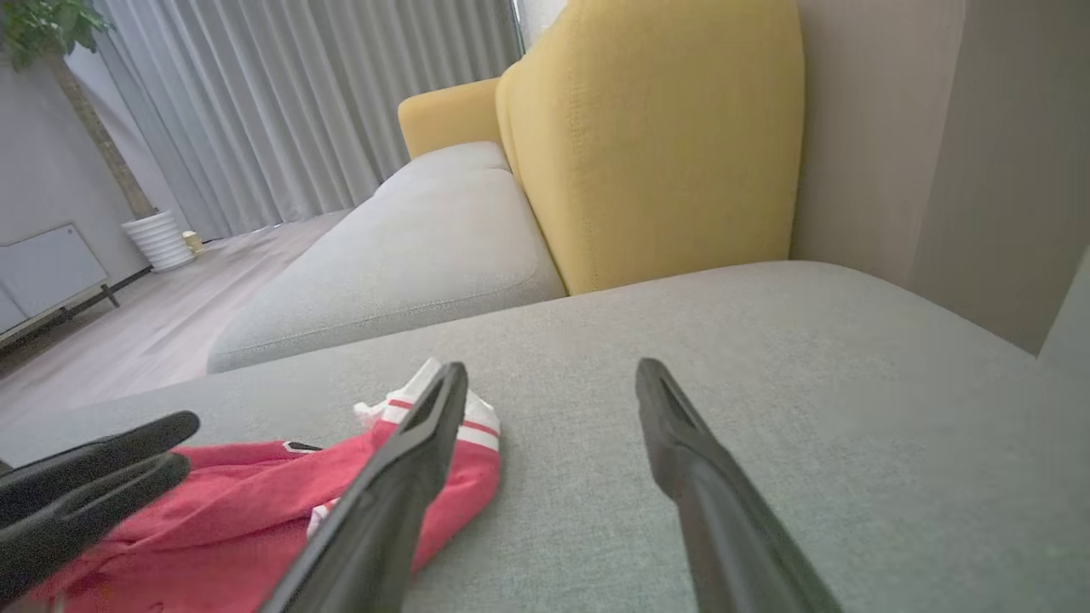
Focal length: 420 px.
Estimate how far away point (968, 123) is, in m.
0.347
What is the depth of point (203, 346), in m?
1.543
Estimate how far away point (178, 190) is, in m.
3.307
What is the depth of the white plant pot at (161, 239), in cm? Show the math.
True span ≈ 27.9 cm
Edges: (141, 251), (179, 230)
Span in pixels = sqrt((179 - 141)^2 + (251 - 230)^2) = 43 px
Distance from the camera = focal length * true span / span in pixels = 420 * 27.9 / 43 = 272.5 cm
